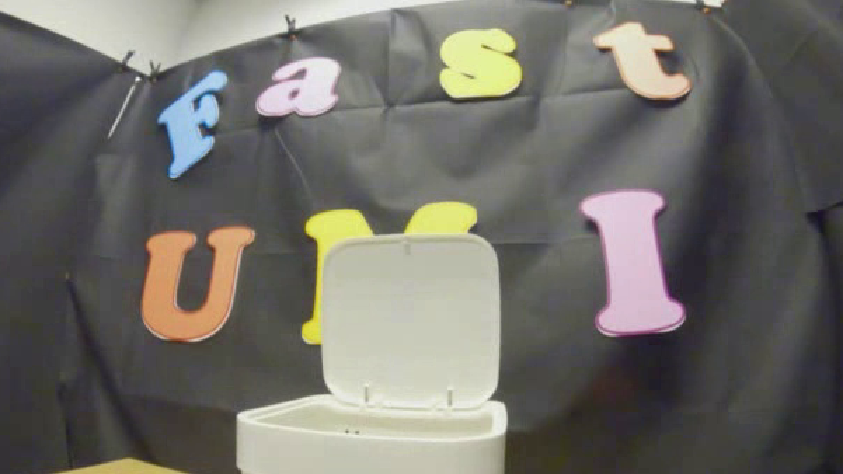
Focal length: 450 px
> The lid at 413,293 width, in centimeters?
Approximately 19.4 centimeters.
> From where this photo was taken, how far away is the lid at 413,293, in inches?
Approximately 18.3 inches.
